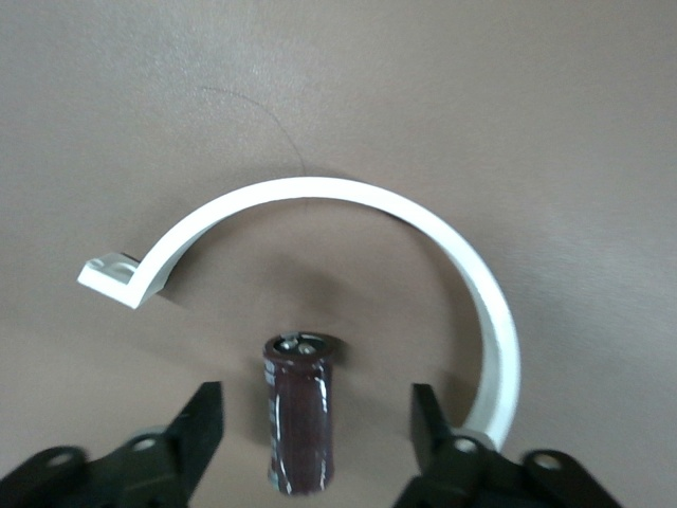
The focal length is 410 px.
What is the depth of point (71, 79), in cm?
16.4
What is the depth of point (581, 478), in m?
0.10
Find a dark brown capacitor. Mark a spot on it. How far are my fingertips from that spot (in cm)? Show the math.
Where the fingertips would meet: pixel (316, 413), depth ≈ 16.4 cm
Dark brown capacitor: pixel (299, 360), depth ≈ 16.2 cm
Forward = object depth − fingertip depth = 16.2 − 16.4 = -0.2 cm
Right of the fingertips ≈ -0.6 cm
Down from the fingertips ≈ -2.2 cm
Straight-line distance = √(forward² + right² + down²) = √((-0.2)² + (-0.6)² + (-2.2)²) = 2.3 cm
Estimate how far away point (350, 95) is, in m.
0.16
